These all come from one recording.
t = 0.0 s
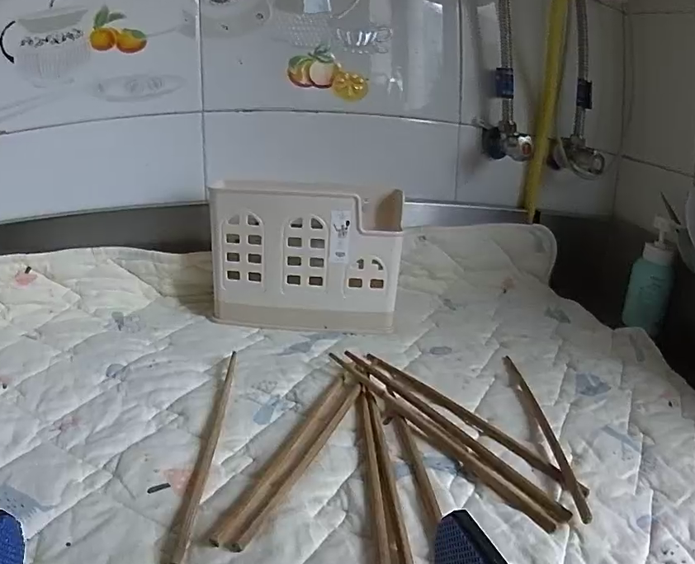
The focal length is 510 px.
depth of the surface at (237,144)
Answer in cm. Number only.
57.9
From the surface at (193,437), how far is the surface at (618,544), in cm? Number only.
30.2
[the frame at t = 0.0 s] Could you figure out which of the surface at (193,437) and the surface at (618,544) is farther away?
surface at (193,437)
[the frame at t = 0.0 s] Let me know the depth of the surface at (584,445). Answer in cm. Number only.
36.4
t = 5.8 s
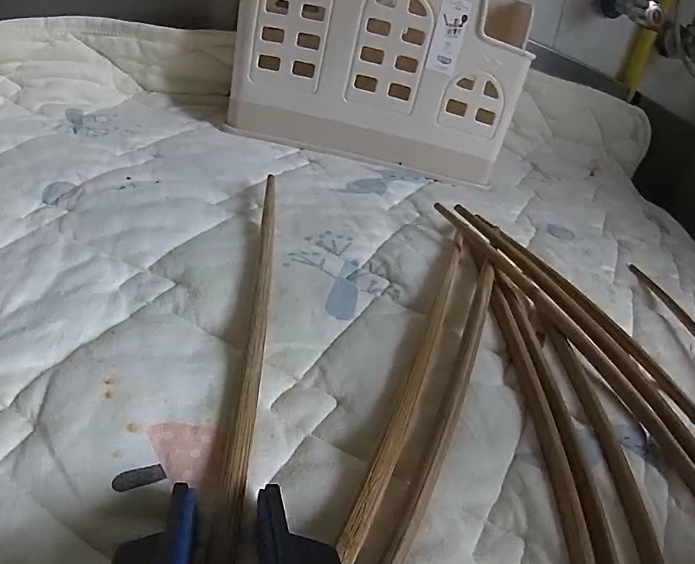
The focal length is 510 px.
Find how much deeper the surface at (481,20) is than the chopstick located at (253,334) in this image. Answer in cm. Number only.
11.8
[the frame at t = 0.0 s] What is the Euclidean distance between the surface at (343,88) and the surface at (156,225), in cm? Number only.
28.0
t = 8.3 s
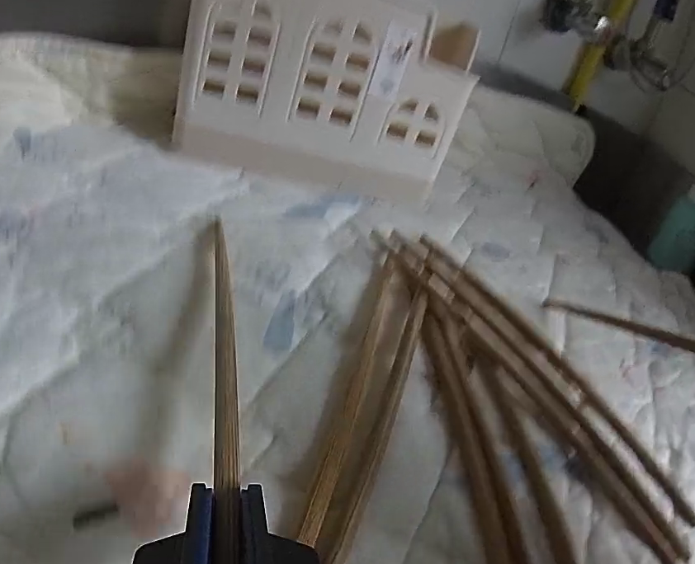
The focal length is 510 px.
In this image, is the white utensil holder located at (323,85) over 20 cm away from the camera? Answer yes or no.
yes
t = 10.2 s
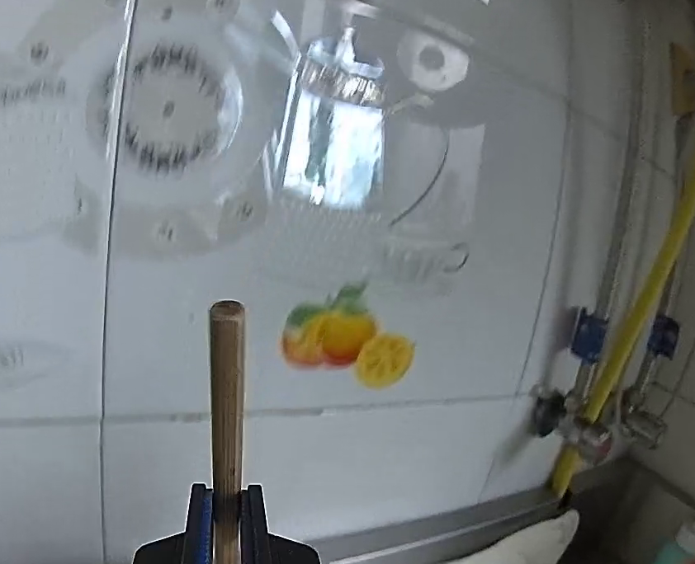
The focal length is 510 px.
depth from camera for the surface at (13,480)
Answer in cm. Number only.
21.7
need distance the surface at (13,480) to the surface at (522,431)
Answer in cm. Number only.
41.4
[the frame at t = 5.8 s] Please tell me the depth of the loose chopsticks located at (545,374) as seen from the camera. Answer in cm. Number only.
19.4
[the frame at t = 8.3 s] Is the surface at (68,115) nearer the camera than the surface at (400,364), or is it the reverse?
surface at (400,364)
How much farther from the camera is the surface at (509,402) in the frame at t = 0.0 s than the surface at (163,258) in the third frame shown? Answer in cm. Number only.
19.1
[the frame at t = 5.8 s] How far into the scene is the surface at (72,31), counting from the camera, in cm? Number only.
30.5
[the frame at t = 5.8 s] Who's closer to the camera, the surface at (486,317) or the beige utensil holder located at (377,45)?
surface at (486,317)
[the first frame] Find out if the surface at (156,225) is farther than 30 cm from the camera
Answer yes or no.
yes
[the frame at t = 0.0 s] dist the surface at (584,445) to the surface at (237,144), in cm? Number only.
47.8
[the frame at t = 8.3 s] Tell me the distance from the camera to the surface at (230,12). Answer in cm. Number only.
27.9
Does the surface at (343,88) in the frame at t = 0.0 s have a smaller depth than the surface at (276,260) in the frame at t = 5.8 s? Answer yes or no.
no
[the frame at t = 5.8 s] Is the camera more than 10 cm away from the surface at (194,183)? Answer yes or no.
yes
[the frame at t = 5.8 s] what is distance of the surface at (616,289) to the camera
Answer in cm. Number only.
29.5
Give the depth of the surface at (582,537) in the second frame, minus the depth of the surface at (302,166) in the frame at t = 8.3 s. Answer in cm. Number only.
-20.6
